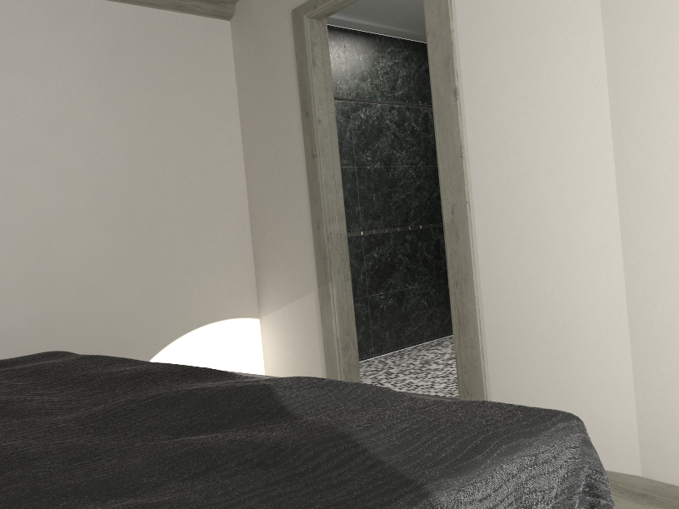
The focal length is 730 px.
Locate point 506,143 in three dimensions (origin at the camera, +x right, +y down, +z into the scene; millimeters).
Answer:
(752, -499, 3201)

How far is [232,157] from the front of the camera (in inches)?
212

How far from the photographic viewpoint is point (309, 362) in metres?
4.90

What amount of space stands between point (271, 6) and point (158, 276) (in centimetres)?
192

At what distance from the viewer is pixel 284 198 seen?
497 centimetres

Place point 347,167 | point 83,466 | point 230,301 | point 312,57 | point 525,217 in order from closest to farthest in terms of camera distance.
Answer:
point 83,466
point 525,217
point 312,57
point 230,301
point 347,167

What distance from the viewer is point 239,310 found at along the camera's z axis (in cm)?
537

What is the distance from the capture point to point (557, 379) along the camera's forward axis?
3.12m

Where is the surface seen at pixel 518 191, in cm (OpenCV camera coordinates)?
(80, -28, 318)

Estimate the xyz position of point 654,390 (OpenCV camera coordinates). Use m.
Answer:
(1.25, 0.54, 2.77)

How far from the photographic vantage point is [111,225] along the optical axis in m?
4.78

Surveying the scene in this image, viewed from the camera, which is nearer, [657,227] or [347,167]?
[657,227]

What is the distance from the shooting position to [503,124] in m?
3.20

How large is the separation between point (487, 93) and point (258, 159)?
2338 mm

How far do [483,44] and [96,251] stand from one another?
275cm

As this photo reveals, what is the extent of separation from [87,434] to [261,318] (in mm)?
3949

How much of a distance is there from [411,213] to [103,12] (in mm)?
3009

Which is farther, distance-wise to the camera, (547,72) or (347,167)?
(347,167)

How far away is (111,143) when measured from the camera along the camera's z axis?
4.80 m

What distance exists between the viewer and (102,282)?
186 inches

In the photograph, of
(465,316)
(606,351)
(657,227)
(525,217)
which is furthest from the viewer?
(465,316)

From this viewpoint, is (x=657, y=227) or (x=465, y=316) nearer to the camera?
(x=657, y=227)

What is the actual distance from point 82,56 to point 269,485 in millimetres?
4223
